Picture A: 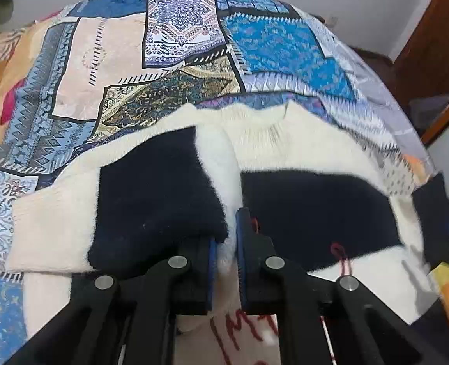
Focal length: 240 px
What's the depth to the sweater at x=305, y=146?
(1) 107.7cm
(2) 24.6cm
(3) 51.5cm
(2) 24.6cm

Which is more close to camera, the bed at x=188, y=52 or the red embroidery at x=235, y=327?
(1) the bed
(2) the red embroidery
(2) the red embroidery

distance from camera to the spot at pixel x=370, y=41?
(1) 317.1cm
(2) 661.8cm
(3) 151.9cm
(3) 151.9cm

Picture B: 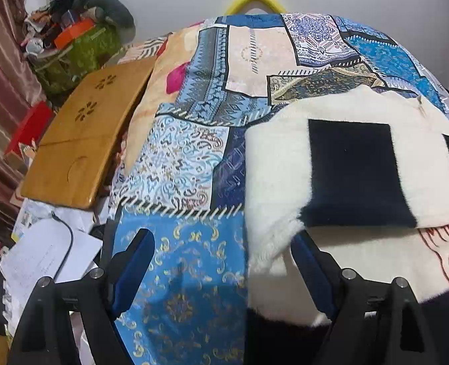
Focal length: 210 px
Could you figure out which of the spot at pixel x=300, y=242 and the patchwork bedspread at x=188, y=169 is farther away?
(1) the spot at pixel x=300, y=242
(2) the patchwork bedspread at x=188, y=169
(2) the patchwork bedspread at x=188, y=169

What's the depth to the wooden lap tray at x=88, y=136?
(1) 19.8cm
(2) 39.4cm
(2) 39.4cm

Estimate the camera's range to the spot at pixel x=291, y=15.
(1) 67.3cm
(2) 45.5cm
(2) 45.5cm

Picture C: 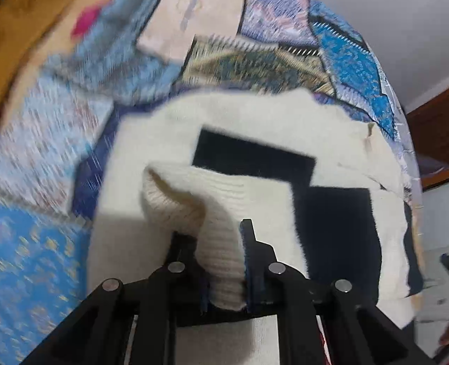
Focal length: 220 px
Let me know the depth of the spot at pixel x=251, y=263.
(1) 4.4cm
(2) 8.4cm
(2) 8.4cm

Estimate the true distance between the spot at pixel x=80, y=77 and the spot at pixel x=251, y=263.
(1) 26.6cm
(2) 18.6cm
(1) 26.6cm

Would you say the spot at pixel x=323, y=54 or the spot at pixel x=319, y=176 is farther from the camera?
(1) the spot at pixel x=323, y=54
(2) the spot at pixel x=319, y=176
(1) the spot at pixel x=323, y=54

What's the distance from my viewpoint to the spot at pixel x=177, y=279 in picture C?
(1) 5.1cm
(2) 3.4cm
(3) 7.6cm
(3) 7.6cm

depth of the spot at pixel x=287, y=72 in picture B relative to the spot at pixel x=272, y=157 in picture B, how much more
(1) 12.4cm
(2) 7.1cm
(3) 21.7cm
(3) 21.7cm

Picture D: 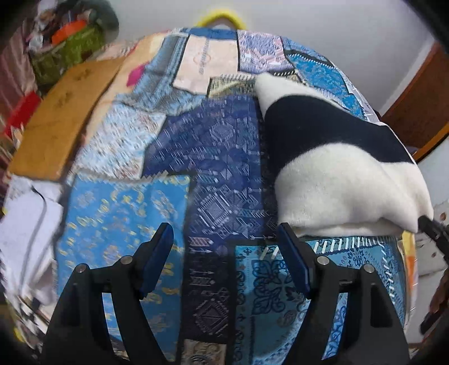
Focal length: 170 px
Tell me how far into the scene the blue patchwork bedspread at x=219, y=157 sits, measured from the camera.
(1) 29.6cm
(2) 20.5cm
(2) 20.5cm

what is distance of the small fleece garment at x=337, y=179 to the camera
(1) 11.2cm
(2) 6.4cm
(1) 11.2cm

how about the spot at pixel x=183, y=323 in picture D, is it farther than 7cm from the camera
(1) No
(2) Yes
(2) Yes

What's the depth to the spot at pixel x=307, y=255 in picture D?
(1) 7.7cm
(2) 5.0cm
(1) 7.7cm

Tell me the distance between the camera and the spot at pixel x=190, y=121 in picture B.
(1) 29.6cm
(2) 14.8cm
(1) 29.6cm

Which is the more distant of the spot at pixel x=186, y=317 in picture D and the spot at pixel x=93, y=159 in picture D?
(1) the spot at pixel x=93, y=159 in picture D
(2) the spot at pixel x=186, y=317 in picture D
(1) the spot at pixel x=93, y=159 in picture D

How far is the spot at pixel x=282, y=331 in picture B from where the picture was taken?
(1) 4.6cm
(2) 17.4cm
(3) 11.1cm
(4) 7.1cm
(3) 11.1cm

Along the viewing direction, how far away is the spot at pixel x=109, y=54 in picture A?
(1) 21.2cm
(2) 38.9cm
(2) 38.9cm

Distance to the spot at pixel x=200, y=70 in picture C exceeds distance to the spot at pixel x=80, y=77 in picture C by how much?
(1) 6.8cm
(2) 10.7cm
(2) 10.7cm

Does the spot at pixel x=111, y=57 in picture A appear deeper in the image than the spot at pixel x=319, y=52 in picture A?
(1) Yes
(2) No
(2) No

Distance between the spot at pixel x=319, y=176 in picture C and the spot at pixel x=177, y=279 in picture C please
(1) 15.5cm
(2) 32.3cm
(1) 15.5cm

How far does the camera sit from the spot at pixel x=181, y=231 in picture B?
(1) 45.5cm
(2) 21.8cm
(2) 21.8cm

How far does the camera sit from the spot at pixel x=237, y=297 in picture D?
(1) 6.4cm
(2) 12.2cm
(2) 12.2cm

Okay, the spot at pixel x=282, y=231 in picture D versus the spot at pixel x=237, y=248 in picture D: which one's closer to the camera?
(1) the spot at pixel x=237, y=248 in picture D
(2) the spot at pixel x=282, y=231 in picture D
(2) the spot at pixel x=282, y=231 in picture D

